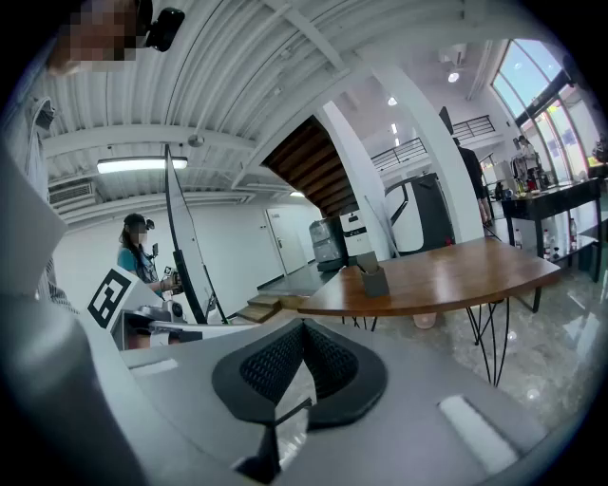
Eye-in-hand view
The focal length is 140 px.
For point (239,260) and point (286,192), which is farther from the camera?
=> The more distant is point (286,192).
How much distance separates the camera from point (253,170)?
=> It's about 237 cm away.
closer to camera: point (298,241) or point (256,160)?
=> Should be point (256,160).
How far is point (203,177) from where the picture was taken?
=> Roughly 226 cm.
distance camera point (284,125)
=> Looks like 160 cm.
